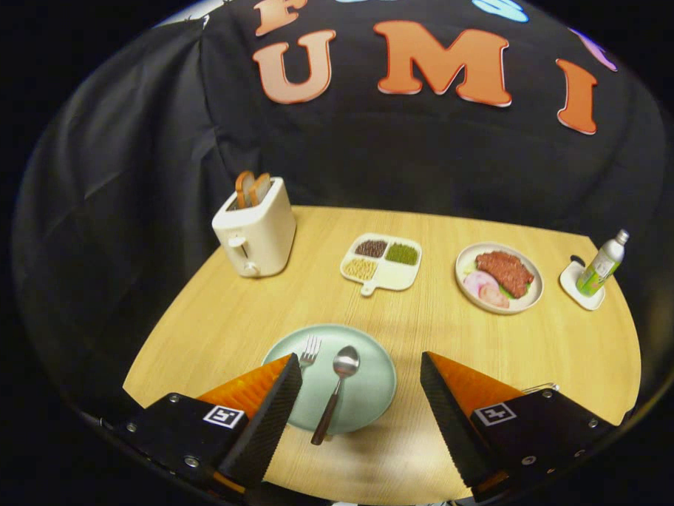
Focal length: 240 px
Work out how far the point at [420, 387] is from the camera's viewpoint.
0.29 meters
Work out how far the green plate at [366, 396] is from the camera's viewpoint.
0.28 meters
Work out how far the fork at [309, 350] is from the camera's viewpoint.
0.35 meters
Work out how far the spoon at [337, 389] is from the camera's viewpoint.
0.29 meters
